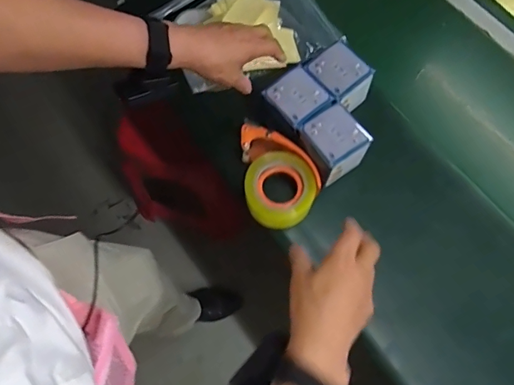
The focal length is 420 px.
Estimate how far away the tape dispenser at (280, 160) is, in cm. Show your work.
Edges: (276, 131), (276, 229)
Physical span ≈ 15.4 cm
Apparent span = 229 − 131 = 98 px
Depth = focal length × physical span ÷ apparent span = 420 × 15.4 ÷ 98 = 66.0 cm
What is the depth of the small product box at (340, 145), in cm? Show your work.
Edges: (311, 158), (360, 124)
Physical span ≈ 9.2 cm
Apparent span = √((360 − 311)² + (158 − 124)²) = 60 px
Depth = focal length × physical span ÷ apparent span = 420 × 9.2 ÷ 60 = 64.4 cm
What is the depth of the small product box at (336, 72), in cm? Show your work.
Edges: (319, 54), (364, 99)
Physical span ≈ 10.7 cm
Apparent span = √((364 − 319)² + (99 − 54)²) = 64 px
Depth = focal length × physical span ÷ apparent span = 420 × 10.7 ÷ 64 = 70.2 cm
